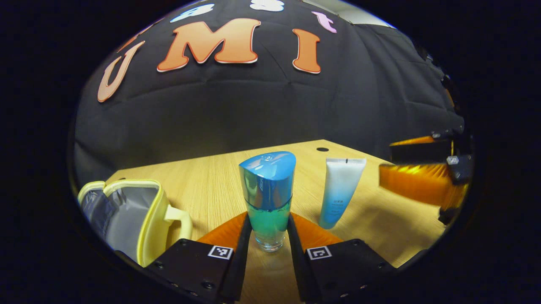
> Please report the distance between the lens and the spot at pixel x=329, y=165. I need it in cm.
14.4 centimetres
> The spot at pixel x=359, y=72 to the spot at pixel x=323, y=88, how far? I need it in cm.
34.2 centimetres
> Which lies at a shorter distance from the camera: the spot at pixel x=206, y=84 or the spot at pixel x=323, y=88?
The spot at pixel x=206, y=84
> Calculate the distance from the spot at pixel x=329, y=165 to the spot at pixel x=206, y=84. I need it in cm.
48.1 centimetres
